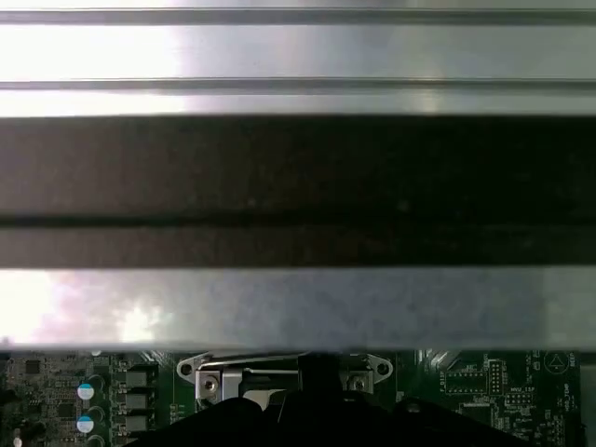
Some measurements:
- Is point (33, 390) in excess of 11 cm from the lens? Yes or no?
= yes
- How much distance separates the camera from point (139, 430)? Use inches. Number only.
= 6.7
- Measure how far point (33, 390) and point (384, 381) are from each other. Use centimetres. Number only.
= 16.9
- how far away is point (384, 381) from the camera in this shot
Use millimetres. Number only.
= 177
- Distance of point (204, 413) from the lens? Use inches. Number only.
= 5.5
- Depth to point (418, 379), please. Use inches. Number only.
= 7.0
